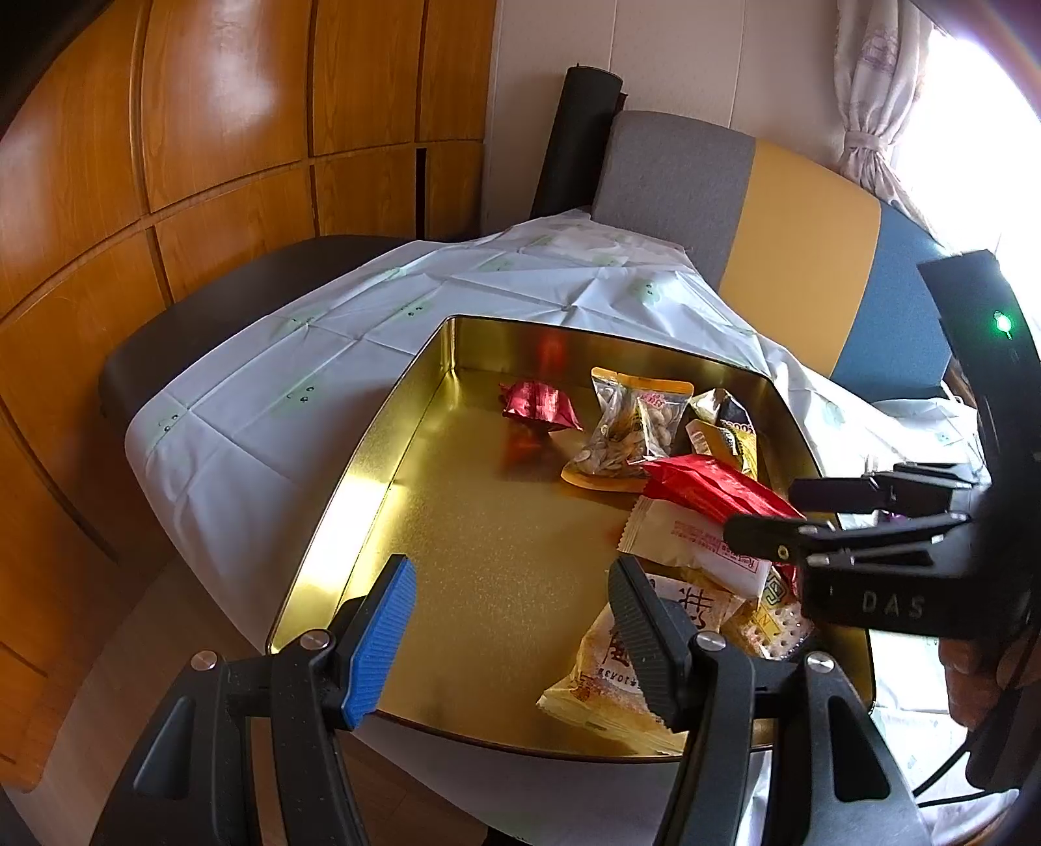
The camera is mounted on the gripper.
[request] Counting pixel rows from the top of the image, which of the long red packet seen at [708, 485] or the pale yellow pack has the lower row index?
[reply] the long red packet
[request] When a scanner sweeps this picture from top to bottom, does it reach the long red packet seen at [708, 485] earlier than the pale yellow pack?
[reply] yes
